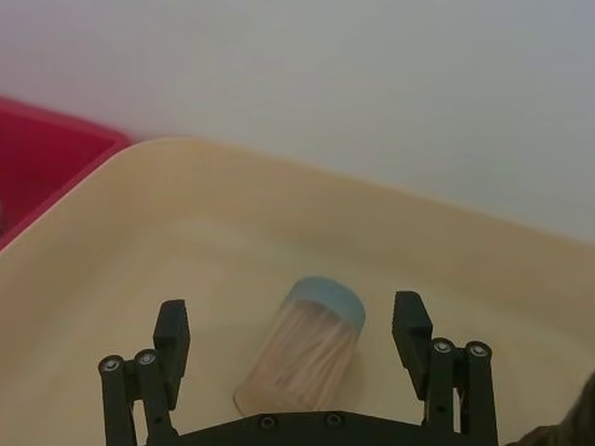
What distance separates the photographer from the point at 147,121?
347 mm

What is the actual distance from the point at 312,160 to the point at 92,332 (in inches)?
6.97

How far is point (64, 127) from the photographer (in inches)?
13.45

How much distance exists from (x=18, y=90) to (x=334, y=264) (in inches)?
10.96

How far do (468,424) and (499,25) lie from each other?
196mm

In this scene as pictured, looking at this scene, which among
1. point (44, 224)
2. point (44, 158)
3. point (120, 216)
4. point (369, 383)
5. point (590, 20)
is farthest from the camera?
point (44, 158)

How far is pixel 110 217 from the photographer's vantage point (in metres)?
0.313

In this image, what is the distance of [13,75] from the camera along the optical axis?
358 mm

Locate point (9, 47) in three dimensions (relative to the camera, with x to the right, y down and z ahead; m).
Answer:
(-0.212, -0.129, 0.344)

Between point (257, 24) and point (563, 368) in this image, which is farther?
point (563, 368)

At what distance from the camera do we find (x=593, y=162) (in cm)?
27.5

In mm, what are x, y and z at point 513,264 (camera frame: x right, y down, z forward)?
(134, 26, 313)

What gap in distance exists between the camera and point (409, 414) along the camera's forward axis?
285 mm

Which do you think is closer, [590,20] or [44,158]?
[590,20]

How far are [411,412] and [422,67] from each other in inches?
7.62

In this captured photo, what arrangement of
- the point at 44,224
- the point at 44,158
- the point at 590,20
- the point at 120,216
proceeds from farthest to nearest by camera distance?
the point at 44,158 → the point at 120,216 → the point at 44,224 → the point at 590,20

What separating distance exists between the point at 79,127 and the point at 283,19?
17.0 cm

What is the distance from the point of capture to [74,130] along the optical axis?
0.340 metres

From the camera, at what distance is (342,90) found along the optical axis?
29.0 cm

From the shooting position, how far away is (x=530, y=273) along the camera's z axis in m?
0.313

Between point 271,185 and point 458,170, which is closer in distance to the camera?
point 458,170

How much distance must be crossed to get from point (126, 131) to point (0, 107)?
0.098 meters

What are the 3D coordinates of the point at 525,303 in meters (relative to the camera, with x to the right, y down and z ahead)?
(0.147, 0.052, 0.326)
